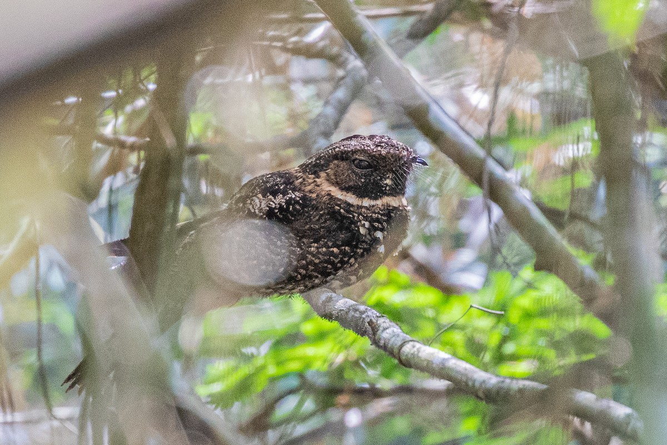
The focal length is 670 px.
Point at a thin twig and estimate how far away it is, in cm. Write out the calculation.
Position in the image: (40, 334)
Edge pixels: (37, 246), (52, 415)
Span in pixels = √((52 − 37)² + (415 − 246)²) = 170 px
Physical span ≈ 10.5 cm
Distance from the camera = focal length × physical span ÷ span in pixels = 670 × 10.5 ÷ 170 = 41.4 cm
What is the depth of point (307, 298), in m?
0.415
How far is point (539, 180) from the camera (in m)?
0.385
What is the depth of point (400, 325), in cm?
40.0
